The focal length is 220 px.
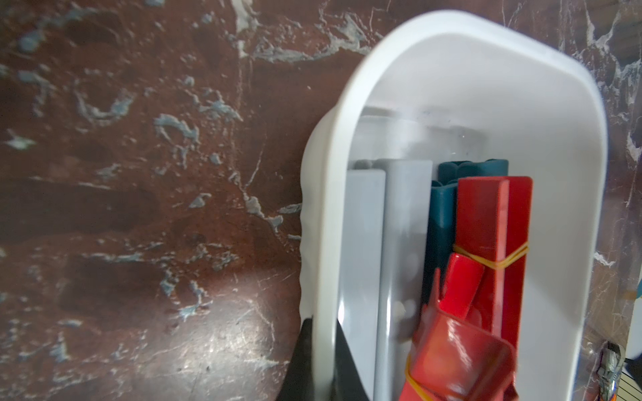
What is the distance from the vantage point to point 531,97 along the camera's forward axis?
11.4 cm

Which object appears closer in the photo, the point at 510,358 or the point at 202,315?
the point at 510,358

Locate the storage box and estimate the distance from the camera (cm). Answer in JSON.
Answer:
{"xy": [451, 41], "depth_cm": 7.4}

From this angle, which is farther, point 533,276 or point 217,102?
point 533,276

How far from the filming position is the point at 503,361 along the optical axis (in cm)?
8.7

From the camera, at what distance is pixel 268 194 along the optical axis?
0.116m

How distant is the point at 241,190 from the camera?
0.111 metres

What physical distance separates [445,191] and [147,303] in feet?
0.490

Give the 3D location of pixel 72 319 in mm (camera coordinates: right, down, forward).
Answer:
(-100, 45, 91)

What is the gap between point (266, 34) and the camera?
108 mm

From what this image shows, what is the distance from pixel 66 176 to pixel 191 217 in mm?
44

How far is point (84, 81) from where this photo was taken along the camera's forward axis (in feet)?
0.278

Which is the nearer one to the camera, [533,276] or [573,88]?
[573,88]

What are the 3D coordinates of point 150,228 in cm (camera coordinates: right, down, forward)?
(-7.4, 1.2, 9.8)

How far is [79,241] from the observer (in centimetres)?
8.9

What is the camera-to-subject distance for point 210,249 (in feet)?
0.355

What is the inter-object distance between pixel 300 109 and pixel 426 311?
0.369ft

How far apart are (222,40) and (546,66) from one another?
0.137 meters
